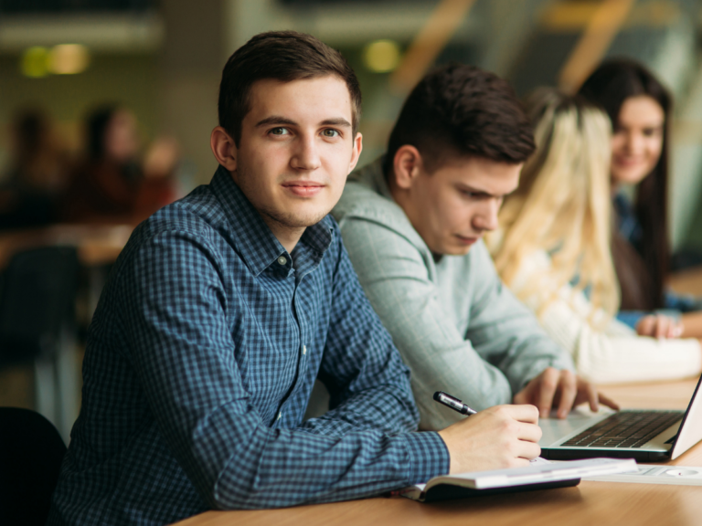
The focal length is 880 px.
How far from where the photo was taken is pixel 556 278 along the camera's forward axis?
6.61 feet

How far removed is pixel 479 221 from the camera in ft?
5.19

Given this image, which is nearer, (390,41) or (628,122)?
(628,122)

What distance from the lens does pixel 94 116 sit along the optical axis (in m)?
6.04

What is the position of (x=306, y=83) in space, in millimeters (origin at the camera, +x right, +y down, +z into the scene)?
(-59, -238, 1171)

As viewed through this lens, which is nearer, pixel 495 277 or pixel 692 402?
pixel 692 402

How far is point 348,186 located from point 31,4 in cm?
1148

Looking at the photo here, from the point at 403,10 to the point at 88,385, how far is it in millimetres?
9946

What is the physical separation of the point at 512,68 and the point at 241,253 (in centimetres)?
683

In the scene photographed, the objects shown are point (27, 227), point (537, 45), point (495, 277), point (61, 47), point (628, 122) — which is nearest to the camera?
point (495, 277)

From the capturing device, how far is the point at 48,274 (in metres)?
3.58

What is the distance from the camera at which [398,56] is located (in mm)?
11382

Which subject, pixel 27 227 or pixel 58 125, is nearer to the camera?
pixel 27 227

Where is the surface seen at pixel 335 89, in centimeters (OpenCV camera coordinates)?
(-2, -24, 120)

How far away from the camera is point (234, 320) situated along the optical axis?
1.16m

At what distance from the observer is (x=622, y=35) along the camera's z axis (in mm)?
7220

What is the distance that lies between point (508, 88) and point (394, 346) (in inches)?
22.5

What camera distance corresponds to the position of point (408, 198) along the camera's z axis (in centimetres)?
165

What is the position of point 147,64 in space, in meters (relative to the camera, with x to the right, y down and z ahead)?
(-3.18, -3.11, 13.94)

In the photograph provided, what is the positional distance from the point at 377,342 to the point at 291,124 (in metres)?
0.41

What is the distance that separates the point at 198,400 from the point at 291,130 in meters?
0.38

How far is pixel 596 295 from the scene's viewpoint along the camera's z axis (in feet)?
6.95

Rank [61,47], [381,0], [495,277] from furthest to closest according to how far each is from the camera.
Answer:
[61,47] → [381,0] → [495,277]
